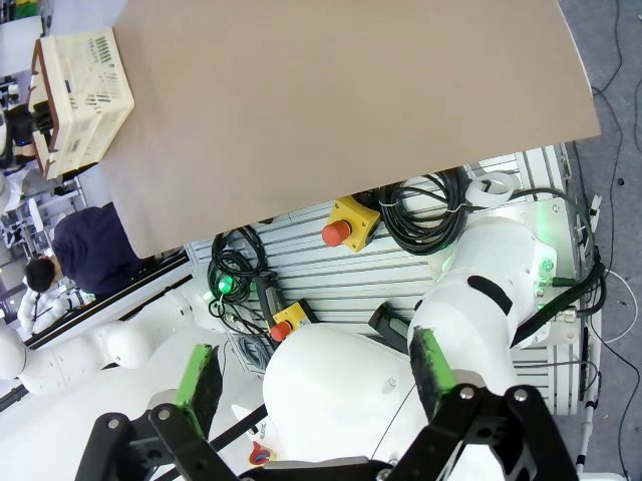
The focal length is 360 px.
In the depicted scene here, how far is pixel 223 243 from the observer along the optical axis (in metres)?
0.927

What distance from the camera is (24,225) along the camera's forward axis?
3.982m

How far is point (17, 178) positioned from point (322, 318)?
4419 millimetres

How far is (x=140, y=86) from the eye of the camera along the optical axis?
0.702m

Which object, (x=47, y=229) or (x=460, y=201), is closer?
(x=460, y=201)

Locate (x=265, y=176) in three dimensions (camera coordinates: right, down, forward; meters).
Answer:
(-0.090, -0.113, 0.574)

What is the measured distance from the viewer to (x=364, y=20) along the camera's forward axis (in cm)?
36.7

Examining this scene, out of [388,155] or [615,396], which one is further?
[615,396]

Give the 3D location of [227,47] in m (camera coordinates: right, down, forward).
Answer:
(-0.150, -0.318, 0.508)

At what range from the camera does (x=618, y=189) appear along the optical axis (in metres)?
0.965

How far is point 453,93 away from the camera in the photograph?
347 mm

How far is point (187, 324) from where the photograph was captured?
94.8cm

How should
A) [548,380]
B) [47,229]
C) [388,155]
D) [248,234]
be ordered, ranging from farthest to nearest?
[47,229]
[248,234]
[548,380]
[388,155]

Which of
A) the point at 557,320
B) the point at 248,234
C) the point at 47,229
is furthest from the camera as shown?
the point at 47,229

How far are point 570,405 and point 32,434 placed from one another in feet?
5.783

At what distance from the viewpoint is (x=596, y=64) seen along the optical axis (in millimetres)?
855

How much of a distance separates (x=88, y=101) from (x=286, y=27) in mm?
527

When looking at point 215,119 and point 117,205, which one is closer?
point 215,119

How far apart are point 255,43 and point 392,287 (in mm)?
488

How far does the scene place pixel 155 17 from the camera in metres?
0.582

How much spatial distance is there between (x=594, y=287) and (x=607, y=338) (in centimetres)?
102.8

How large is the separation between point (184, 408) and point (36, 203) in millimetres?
5443

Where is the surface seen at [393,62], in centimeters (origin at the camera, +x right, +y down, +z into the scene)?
(8.2, -20.9, 37.2)
